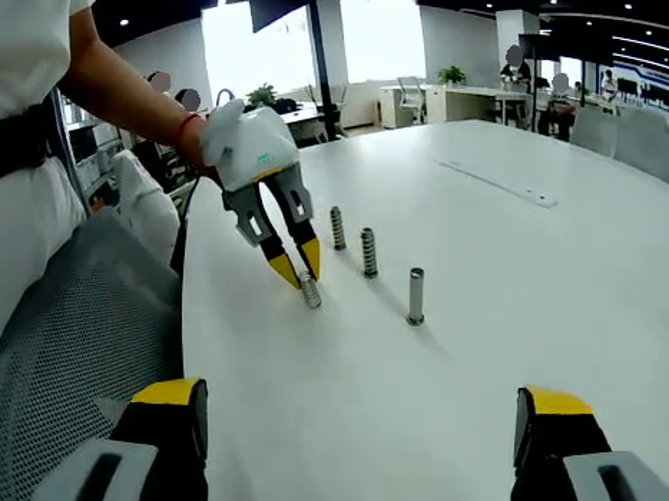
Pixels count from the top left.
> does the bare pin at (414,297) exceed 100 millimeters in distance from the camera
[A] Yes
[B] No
[A]
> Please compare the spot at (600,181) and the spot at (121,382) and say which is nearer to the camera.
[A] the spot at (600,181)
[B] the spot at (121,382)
[B]
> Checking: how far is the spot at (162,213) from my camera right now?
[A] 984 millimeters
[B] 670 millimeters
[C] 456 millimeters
[A]
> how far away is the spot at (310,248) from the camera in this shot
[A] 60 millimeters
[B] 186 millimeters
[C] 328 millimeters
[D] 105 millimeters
[C]
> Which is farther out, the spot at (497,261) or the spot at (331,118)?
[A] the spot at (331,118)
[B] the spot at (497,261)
[A]
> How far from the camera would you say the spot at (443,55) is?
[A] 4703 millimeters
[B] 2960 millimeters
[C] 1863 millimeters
[A]
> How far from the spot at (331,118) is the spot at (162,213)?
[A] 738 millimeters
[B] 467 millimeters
[A]
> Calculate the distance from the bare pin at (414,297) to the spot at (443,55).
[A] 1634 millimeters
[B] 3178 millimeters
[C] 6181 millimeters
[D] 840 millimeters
[C]
